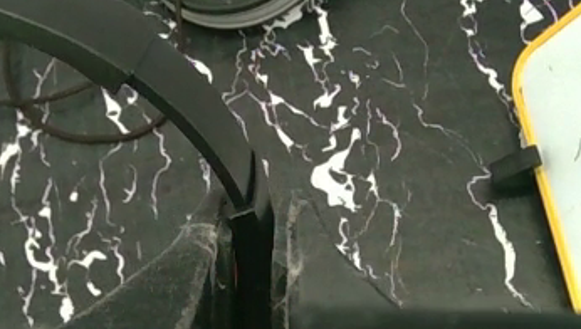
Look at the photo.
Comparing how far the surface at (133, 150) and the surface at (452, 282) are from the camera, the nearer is the surface at (452, 282).
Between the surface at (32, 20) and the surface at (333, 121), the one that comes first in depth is the surface at (32, 20).
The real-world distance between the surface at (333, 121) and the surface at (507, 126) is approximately 11.4 cm.
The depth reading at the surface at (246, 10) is 50.9 cm.
